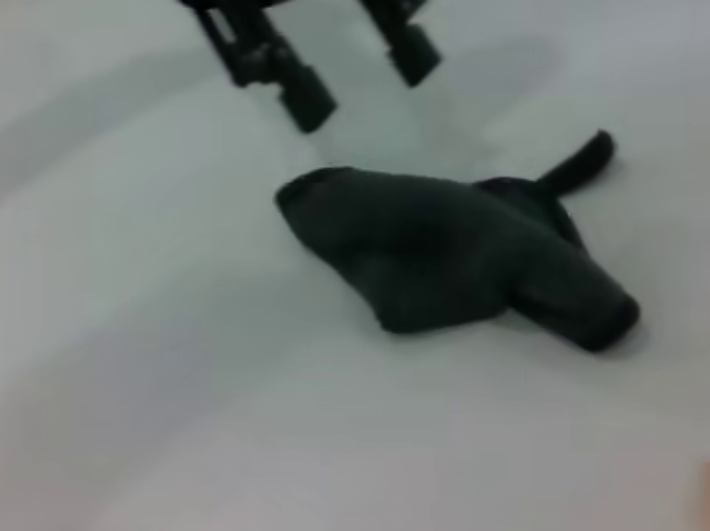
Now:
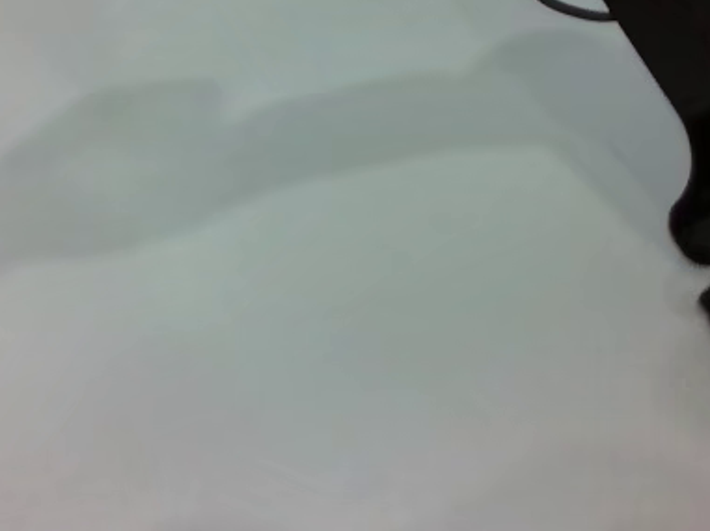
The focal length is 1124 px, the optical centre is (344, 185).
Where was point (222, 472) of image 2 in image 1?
[192, 407]
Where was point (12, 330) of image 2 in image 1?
[2, 317]
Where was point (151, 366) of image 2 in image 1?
[127, 334]
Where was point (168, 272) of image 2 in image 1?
[137, 262]
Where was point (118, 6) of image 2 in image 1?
[79, 54]
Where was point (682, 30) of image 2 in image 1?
moved
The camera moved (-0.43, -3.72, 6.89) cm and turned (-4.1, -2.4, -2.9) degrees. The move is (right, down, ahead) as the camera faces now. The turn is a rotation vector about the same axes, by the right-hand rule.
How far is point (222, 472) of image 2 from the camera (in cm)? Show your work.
In image 1: (192, 407)
Lens distortion: small
Corrected for the turn = (192, 407) rotated by (4.1, 2.4, 2.9) degrees = (232, 317)
Shift in y = 317 − 472 = -155 px
Pixels from centre = 317 − 185 = 132 px
Depth = (focal length × move down − pixels from centre × move ahead) ÷ shift = (1124 × (-3.72) − 132 × 6.89) ÷ (-155) = (-4181.28 − 909.48) ÷ (-155) = -5090.76 ÷ (-155) = 32.8 cm
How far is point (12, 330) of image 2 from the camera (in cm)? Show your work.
In image 1: (2, 317)
Lens distortion: small
Corrected for the turn = (2, 317) rotated by (4.1, 2.4, 2.9) degrees = (50, 219)
Shift in y = 219 − 330 = -111 px
Pixels from centre = 219 − 185 = 34 px
Depth = (focal length × move down − pixels from centre × move ahead) ÷ shift = (1124 × (-3.72) − 34 × 6.89) ÷ (-111) = (-4181.28 − 234.26) ÷ (-111) = -4415.54 ÷ (-111) = 39.8 cm
